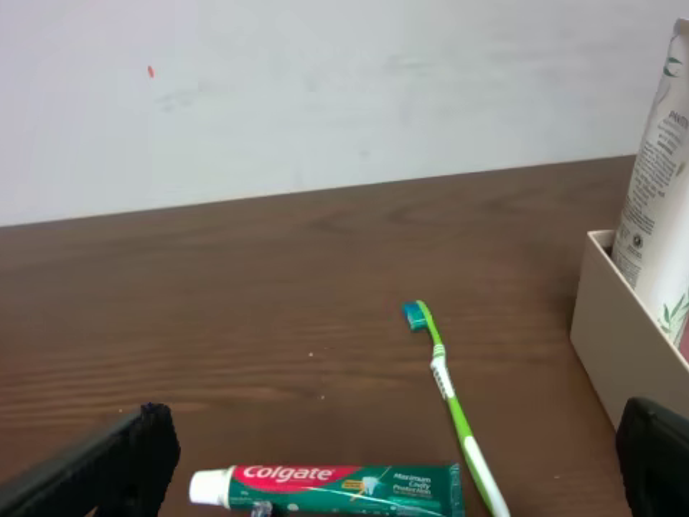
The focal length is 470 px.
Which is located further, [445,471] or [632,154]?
[632,154]

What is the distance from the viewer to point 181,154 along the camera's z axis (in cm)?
60.2

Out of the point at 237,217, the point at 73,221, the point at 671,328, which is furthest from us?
the point at 73,221

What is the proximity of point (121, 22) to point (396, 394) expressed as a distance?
49.2 centimetres

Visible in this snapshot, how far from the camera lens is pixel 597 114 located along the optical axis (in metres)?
0.577

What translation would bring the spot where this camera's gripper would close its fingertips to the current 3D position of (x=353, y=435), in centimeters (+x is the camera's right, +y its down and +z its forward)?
(-0.1, 7.8, 20.0)

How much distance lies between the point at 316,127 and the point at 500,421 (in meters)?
0.421

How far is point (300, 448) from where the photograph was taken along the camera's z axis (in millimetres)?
293

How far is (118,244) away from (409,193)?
1.147ft

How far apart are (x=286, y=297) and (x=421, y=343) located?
0.453ft

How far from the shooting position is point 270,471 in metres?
0.261

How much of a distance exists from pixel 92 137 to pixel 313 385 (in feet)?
1.467

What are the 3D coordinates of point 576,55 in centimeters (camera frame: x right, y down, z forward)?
(28.0, -24.6, 53.9)

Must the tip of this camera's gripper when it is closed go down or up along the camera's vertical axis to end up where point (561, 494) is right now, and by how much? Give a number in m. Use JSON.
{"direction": "down", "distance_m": 0.094}

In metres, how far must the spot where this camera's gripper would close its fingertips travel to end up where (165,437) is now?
0.043

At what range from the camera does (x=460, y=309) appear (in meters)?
0.384

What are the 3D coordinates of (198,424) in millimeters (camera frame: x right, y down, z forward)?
(-97, 112, 322)

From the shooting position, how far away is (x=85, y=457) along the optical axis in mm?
73

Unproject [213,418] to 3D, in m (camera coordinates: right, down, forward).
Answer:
(-0.088, 0.109, 0.325)

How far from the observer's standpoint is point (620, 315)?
0.246 meters

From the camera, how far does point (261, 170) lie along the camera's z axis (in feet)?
2.013

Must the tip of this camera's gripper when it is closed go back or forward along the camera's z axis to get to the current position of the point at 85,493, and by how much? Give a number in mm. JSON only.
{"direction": "back", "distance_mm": 23}

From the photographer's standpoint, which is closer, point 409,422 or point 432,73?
point 409,422

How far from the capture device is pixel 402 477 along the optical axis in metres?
0.246

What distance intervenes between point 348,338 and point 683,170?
0.826 feet

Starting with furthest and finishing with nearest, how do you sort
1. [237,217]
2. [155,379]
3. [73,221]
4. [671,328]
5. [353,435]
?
1. [73,221]
2. [237,217]
3. [155,379]
4. [353,435]
5. [671,328]
